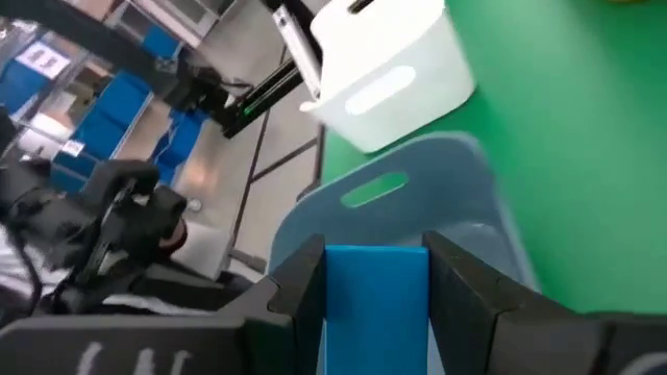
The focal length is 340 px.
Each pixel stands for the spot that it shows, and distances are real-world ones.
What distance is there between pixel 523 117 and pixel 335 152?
19.5 cm

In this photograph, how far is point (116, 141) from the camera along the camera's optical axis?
95.86 inches

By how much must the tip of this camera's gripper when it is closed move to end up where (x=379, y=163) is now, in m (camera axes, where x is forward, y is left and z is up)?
(0.094, -0.017, 0.034)

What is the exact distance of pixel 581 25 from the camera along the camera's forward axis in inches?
9.53

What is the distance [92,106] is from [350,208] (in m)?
2.826

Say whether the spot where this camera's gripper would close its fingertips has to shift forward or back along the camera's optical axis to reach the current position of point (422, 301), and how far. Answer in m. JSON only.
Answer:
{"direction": "back", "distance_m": 0.021}

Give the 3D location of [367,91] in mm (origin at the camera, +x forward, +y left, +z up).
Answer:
(270, -27, 77)

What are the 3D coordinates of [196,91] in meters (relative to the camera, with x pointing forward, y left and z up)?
(0.550, 0.225, 0.159)

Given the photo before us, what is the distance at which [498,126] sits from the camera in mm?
252

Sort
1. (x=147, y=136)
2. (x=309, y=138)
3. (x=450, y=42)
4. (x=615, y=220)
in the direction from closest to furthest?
(x=615, y=220) → (x=450, y=42) → (x=309, y=138) → (x=147, y=136)

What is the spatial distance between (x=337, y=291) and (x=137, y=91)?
3.075 metres

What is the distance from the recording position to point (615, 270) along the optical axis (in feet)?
0.542

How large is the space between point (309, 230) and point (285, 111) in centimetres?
222.8

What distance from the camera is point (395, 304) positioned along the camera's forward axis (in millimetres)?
88

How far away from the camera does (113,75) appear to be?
254.9cm

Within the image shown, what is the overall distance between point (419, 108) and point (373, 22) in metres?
0.134

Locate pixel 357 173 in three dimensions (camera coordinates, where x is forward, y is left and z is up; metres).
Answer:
(0.213, -0.015, 0.009)

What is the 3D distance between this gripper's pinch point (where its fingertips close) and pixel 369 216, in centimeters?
12.8

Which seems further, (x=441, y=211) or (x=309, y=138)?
(x=309, y=138)

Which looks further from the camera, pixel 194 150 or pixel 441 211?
pixel 194 150

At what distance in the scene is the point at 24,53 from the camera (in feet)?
7.072

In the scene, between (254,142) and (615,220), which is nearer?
(615,220)

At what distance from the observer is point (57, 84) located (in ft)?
7.372

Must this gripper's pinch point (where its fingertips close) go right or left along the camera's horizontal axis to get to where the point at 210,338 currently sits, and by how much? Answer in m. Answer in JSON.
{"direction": "left", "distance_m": 0.023}

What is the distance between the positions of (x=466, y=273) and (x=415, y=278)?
16 millimetres

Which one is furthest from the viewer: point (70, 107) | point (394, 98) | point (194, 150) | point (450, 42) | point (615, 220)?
point (194, 150)

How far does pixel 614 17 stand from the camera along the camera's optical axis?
0.745ft
